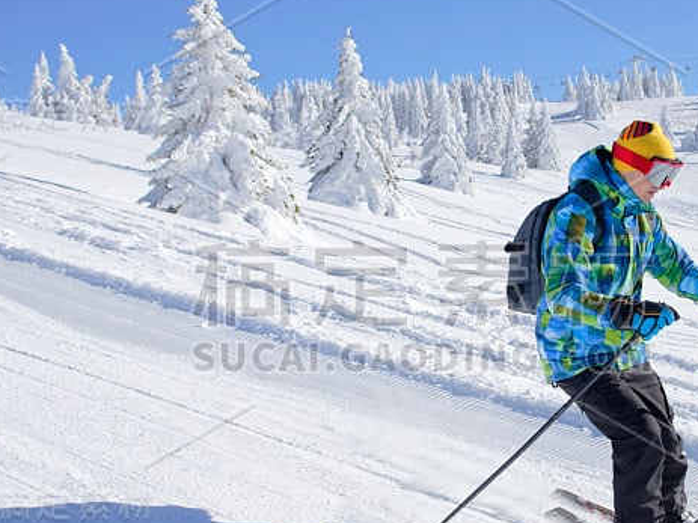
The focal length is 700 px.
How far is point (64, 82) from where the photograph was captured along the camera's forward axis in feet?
272

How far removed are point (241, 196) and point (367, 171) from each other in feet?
47.6

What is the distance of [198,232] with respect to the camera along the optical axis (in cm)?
1242

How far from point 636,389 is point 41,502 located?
3197mm

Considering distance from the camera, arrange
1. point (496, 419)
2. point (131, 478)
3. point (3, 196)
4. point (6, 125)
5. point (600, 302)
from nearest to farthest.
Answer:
point (600, 302)
point (131, 478)
point (496, 419)
point (3, 196)
point (6, 125)

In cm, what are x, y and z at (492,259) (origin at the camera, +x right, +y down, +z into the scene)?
(310, -3, 1500)

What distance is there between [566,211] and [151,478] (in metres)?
2.82

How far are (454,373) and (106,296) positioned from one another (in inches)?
159

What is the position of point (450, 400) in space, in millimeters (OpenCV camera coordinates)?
(885, 1213, 6033)

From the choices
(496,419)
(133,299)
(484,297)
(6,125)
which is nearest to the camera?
(496,419)

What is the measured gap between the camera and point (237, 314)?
7862mm

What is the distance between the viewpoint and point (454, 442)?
5.20m

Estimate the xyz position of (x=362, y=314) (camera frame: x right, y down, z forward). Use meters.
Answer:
(0.18, 0.65, 8.62)

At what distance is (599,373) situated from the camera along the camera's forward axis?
11.4 ft

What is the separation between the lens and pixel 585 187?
352 centimetres

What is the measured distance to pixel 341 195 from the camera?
31.2 meters

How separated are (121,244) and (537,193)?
48.1 metres

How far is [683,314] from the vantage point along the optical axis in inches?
405

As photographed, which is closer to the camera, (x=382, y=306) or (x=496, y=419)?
(x=496, y=419)

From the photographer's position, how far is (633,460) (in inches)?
135

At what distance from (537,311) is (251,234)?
37.6 feet

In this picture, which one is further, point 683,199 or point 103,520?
point 683,199
